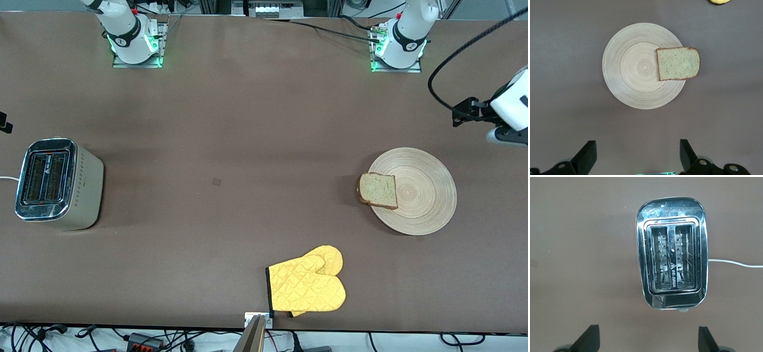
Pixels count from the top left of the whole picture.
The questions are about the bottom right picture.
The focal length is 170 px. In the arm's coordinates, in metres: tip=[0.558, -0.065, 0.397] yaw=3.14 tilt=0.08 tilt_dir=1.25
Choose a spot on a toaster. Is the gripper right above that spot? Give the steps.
Toaster: pixel (672, 257)
Where the gripper would land: (658, 274)
Gap right in the picture ≈ 0.033 m
Gap up in the picture ≈ 0.041 m
Picture right, in the arm's axes = (cos(yaw), sin(yaw)) = (cos(3.14), sin(3.14)) = (-1.000, 0.002)
Picture up, in the arm's axes = (-sin(yaw), cos(yaw)) = (-0.002, -1.000)
Move = gap right × picture right + gap up × picture up = 0.033 × (-1.000, 0.002) + 0.041 × (-0.002, -1.000) = (-0.033, -0.041) m
Target = tip + move = (0.558, -0.065) + (-0.033, -0.041) = (0.525, -0.106) m
Length of the move = √((-0.033)² + (-0.041)²) = 0.053 m
Lined up (within 0.02 m)? 0.053 ≥ 0.02, so no
